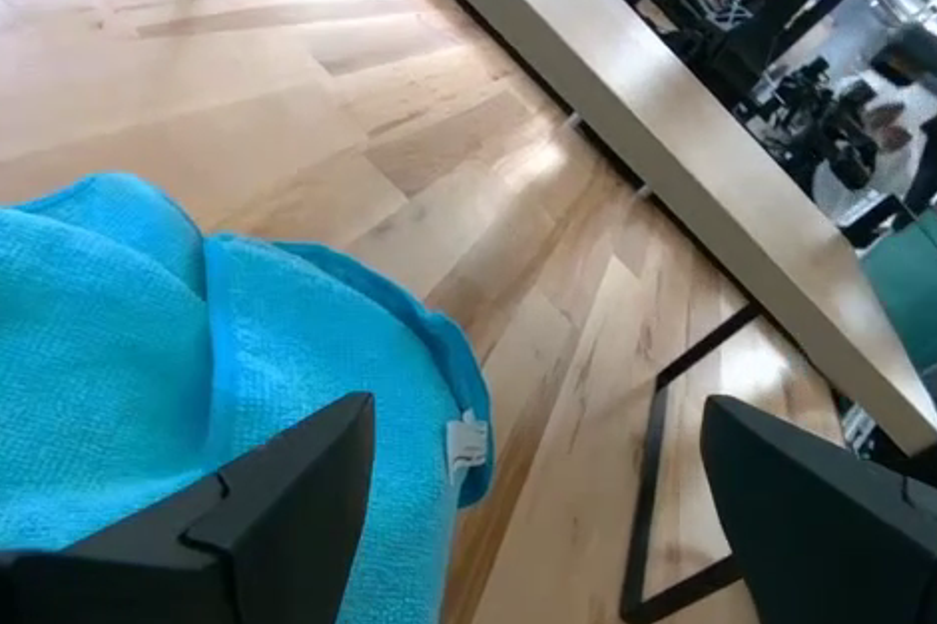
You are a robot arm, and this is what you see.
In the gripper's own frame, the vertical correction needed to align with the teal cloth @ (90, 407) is 0.027 m down.
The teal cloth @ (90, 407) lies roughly 0.133 m from the fingertips.
